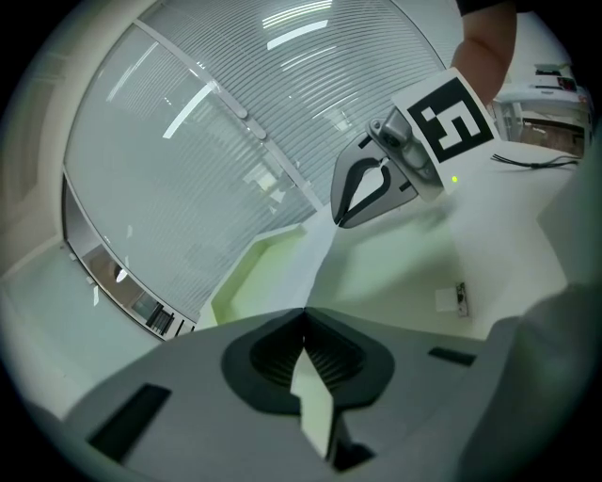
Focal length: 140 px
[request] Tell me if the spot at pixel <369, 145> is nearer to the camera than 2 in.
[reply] No.
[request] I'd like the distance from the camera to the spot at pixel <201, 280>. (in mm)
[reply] 616 mm.
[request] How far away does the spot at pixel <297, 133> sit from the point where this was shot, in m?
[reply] 0.393 m.
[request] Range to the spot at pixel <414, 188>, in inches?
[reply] 5.1 in.
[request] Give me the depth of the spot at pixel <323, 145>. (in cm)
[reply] 42.2 cm.
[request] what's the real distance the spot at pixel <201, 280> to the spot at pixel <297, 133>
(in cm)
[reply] 76.5 cm.
